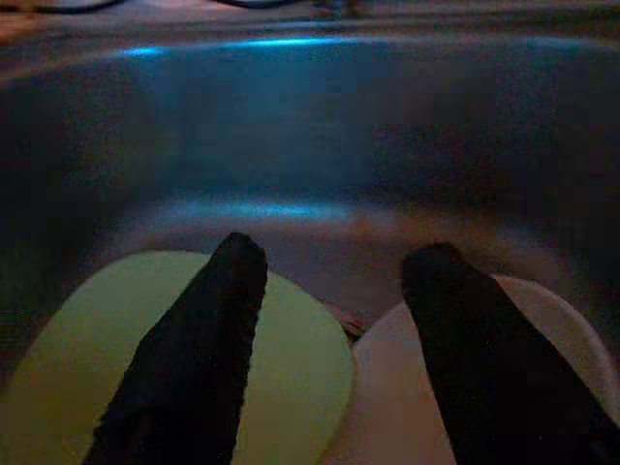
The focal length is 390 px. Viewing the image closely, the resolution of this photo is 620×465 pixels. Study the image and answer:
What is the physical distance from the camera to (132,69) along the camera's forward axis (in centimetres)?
27.6

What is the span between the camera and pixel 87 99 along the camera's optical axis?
278 millimetres

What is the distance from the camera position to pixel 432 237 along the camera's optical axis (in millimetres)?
325

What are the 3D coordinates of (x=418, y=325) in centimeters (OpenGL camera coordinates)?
(2.6, -2.3, -9.2)

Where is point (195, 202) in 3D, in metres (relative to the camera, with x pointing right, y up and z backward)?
(-0.099, 0.021, -0.343)

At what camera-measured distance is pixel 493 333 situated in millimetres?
65

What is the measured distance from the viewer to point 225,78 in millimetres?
278

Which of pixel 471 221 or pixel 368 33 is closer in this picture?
pixel 368 33

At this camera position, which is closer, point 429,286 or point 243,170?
point 429,286

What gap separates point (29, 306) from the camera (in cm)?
26.9

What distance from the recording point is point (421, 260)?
0.308 ft

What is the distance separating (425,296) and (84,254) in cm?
30.0

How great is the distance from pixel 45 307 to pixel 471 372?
0.305m

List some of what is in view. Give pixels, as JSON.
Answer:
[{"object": "white plate", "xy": [557, 334]}]

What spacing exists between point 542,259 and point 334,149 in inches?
7.03

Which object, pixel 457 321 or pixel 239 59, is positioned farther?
pixel 239 59

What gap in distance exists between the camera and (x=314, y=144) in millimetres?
300
